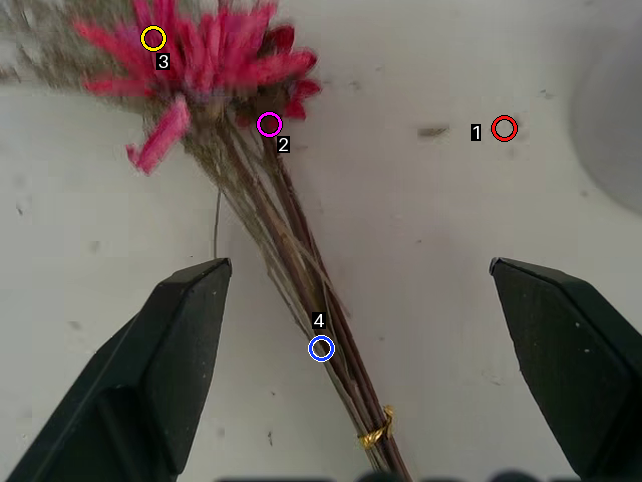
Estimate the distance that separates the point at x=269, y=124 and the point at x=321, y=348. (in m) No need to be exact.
0.08 m
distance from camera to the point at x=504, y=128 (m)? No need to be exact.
0.16 m
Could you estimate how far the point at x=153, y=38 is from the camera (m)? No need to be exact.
0.10 m
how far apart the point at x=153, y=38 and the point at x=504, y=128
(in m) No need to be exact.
0.13 m
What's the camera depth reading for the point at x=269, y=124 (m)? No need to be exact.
0.15 m
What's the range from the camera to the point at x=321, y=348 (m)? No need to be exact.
0.13 m
